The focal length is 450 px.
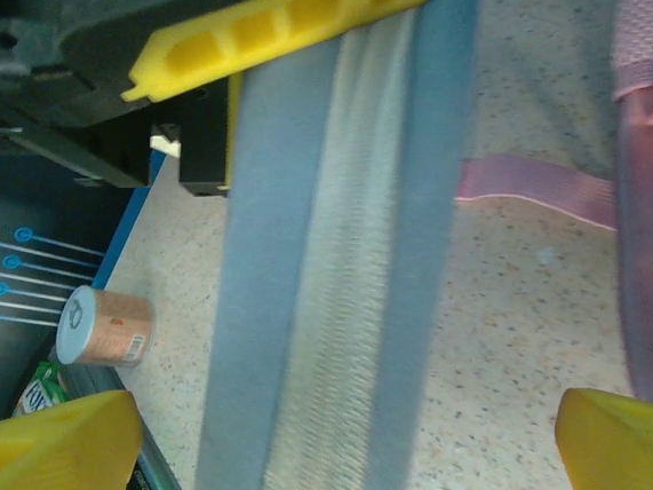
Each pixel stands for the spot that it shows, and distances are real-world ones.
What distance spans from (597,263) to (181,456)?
341 millimetres

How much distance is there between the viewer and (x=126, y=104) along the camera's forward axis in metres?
0.082

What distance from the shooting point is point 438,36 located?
0.286ft

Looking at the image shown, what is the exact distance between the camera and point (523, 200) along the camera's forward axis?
0.243 meters

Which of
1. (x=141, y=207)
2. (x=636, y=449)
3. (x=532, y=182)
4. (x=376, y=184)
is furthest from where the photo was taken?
(x=141, y=207)

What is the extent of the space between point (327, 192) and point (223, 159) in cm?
6.7

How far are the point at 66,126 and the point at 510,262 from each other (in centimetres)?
21.4

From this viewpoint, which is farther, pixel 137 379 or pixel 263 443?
pixel 137 379

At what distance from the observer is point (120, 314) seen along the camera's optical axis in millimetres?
433

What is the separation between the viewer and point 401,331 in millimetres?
85

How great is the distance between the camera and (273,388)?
0.318 feet

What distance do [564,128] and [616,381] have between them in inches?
5.21

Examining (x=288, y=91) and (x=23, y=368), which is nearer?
(x=288, y=91)

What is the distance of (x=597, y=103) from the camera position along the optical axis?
231 mm

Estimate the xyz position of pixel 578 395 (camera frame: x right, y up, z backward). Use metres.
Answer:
(0.048, -0.029, -0.084)

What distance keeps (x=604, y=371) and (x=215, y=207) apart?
352mm

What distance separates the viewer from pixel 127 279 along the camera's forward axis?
0.524 metres

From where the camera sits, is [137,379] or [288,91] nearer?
[288,91]

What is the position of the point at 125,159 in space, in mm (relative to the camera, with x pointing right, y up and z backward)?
(-53, 22, -119)

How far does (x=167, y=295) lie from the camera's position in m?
0.455

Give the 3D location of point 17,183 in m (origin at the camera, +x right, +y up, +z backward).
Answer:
(-0.361, 0.072, -0.530)

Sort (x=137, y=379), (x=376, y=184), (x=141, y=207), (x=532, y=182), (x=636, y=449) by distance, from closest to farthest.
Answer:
1. (x=636, y=449)
2. (x=376, y=184)
3. (x=532, y=182)
4. (x=137, y=379)
5. (x=141, y=207)
